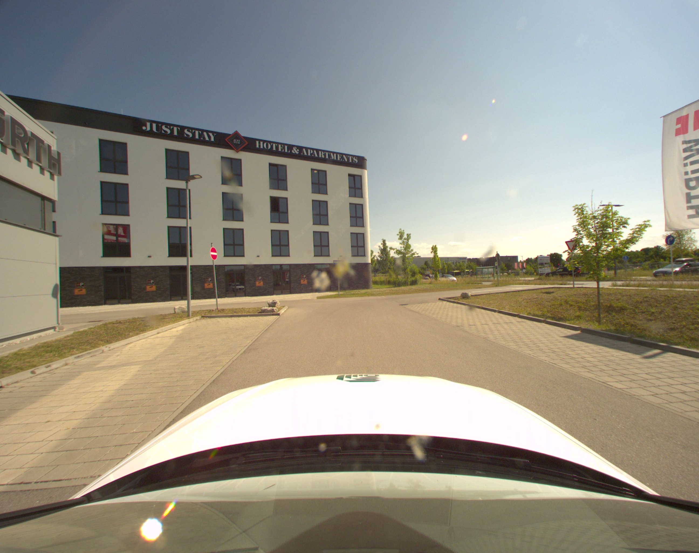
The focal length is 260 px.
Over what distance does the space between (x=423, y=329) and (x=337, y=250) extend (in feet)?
67.9

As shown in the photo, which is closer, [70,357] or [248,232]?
[70,357]

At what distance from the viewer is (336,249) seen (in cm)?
2737

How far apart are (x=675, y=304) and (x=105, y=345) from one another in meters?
19.0

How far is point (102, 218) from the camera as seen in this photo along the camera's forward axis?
1970 cm

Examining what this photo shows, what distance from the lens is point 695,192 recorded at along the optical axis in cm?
799

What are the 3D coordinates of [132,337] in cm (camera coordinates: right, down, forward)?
(-570, 159, 673)

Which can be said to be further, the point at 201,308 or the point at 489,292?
the point at 489,292

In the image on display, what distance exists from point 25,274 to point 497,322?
1403 cm

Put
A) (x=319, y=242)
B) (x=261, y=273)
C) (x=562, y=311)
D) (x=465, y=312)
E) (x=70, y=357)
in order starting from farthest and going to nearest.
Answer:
(x=319, y=242) → (x=261, y=273) → (x=562, y=311) → (x=465, y=312) → (x=70, y=357)

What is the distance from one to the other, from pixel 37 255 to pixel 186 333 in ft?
17.5

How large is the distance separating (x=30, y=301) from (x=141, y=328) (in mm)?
3023

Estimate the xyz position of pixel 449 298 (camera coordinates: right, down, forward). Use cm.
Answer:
(562, 136, 1544)

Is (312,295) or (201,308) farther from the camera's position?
(312,295)

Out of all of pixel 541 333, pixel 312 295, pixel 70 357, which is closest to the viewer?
pixel 70 357

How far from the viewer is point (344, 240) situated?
2775 cm

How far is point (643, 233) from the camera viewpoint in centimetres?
962

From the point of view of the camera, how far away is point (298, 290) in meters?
25.6

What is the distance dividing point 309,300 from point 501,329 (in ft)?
42.4

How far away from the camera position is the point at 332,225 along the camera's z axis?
1073 inches

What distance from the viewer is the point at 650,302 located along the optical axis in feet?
36.6

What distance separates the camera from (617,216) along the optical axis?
31.1 ft

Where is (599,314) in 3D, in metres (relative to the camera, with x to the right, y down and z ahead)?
(11.32, 1.80, 12.06)
